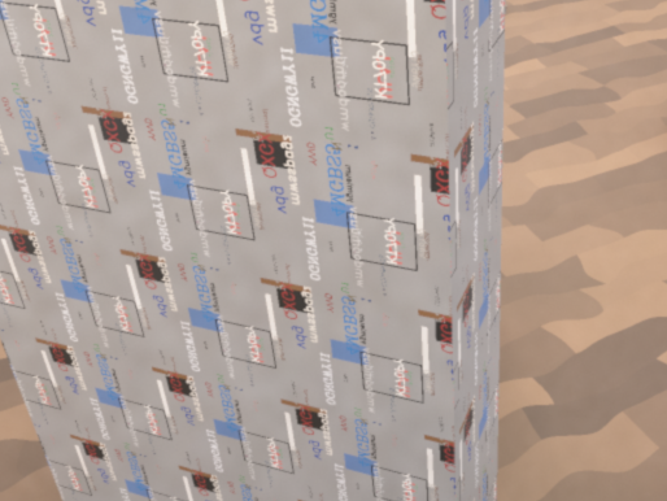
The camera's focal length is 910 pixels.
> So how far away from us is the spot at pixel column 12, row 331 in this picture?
358 mm.
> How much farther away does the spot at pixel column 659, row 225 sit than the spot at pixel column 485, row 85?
302 mm.
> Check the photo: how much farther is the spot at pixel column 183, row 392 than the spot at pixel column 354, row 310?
60 mm.
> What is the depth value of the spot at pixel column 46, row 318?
344 mm.
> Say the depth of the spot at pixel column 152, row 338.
324 mm.
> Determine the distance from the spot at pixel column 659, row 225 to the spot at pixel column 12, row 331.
383 mm.
